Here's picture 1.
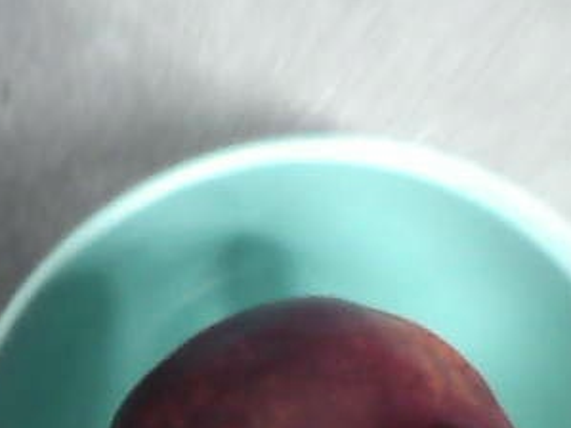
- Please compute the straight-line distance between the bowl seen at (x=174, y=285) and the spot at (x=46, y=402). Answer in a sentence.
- Going straight from the bowl seen at (x=174, y=285) to the spot at (x=46, y=402) covers 3.5 centimetres.
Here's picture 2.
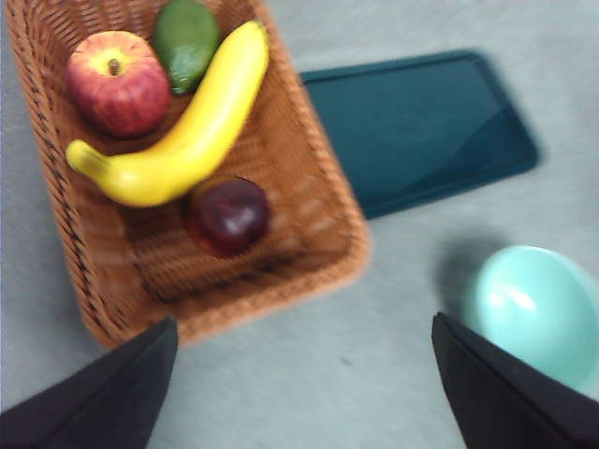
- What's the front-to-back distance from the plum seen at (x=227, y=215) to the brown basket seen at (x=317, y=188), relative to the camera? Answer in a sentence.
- The additional distance from the camera to the brown basket seen at (x=317, y=188), beyond the plum seen at (x=227, y=215), is 5.0 centimetres.
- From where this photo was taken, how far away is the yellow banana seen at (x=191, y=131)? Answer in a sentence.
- The distance between the lens and the yellow banana seen at (x=191, y=131) is 31.8 centimetres.
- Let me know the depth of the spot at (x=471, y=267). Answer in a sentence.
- The depth at the spot at (x=471, y=267) is 40.4 centimetres.
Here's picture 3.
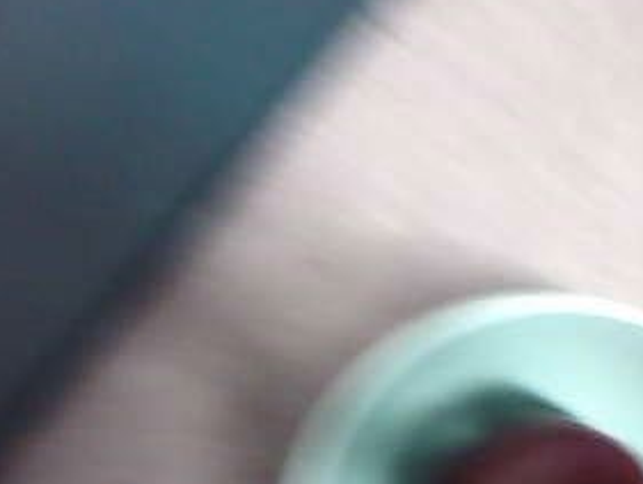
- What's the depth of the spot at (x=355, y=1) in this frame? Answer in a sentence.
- The distance between the camera and the spot at (x=355, y=1) comes out to 32.1 centimetres.
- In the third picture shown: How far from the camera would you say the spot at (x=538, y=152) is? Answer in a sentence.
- In camera coordinates, the spot at (x=538, y=152) has a depth of 30.8 centimetres.
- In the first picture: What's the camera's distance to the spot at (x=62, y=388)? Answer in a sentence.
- The depth of the spot at (x=62, y=388) is 16.5 centimetres.
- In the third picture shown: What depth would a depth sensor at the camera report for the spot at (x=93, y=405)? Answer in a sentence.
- The camera sees the spot at (x=93, y=405) at a depth of 28.8 centimetres.
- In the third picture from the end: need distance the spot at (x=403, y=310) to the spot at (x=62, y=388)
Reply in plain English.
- Straight-line distance, the spot at (x=403, y=310) to the spot at (x=62, y=388): 7.4 centimetres.
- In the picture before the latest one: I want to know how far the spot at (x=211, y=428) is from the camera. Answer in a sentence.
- The distance between the camera and the spot at (x=211, y=428) comes out to 30.2 centimetres.
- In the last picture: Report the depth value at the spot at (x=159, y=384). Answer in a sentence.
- Along the camera's viewing axis, the spot at (x=159, y=384) is 28.9 centimetres out.
